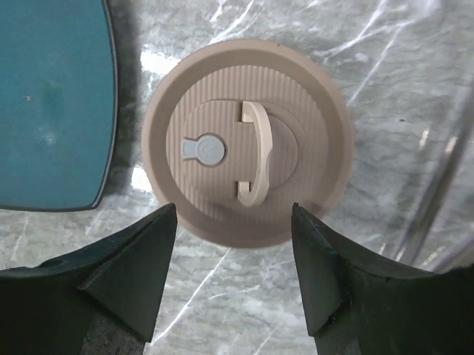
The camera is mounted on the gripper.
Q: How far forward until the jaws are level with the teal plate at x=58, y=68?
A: 11.2 cm in the pointing direction.
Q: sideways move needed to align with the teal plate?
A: 13.0 cm to the left, more or less.
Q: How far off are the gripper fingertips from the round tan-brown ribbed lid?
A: I'd put it at 5.5 cm.
